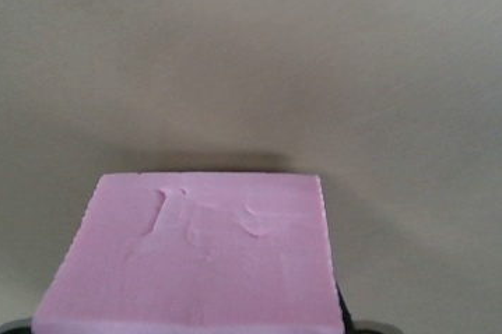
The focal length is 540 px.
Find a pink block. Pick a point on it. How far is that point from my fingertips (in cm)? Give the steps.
Where the fingertips would meet: pixel (208, 310), depth ≈ 16.4 cm
Pink block: pixel (186, 319), depth ≈ 10.6 cm
Forward = object depth - fingertip depth = 10.6 - 16.4 = -5.8 cm
Right of the fingertips ≈ -0.1 cm
Down from the fingertips ≈ -2.0 cm
Total distance = √(forward² + right² + down²) = √((-5.8)² + (-0.1)² + (-2.0)²) = 6.1 cm
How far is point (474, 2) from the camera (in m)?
0.151
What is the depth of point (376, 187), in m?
0.171
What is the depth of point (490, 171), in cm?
16.7
